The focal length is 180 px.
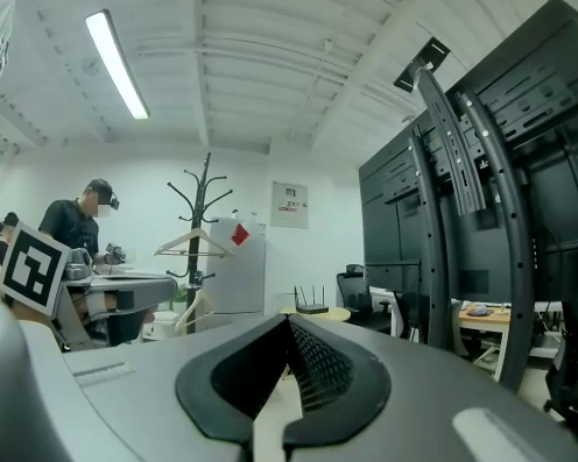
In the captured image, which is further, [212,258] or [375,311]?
[375,311]

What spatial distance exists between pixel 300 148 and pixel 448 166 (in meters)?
2.269

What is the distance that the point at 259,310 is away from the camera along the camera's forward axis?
1.511 meters

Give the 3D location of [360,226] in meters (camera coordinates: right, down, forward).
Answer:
(1.072, -0.069, 2.521)

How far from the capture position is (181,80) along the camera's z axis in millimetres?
1329

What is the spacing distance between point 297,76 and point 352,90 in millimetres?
563

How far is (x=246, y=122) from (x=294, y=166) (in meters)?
0.879

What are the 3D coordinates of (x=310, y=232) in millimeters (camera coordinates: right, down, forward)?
(267, 14, 2158)

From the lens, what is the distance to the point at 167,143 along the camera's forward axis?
207.0cm

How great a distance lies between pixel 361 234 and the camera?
2.493 m

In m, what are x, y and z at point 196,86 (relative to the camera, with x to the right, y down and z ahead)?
(-0.895, -1.397, 1.292)

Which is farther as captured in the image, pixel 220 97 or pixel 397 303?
pixel 220 97

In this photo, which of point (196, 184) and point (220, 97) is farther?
point (196, 184)

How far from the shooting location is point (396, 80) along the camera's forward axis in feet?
1.667

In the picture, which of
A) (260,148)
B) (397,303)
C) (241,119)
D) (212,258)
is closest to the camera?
(397,303)

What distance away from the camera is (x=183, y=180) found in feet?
6.684

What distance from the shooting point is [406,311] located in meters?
1.093

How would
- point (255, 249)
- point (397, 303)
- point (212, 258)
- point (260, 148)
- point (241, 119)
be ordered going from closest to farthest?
1. point (397, 303)
2. point (212, 258)
3. point (255, 249)
4. point (241, 119)
5. point (260, 148)

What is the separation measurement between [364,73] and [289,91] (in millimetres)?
799

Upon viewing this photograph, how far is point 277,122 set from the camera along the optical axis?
2.090m

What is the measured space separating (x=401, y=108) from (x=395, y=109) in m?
0.073

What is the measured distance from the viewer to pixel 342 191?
2.543 meters

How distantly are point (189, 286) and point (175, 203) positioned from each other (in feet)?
5.177
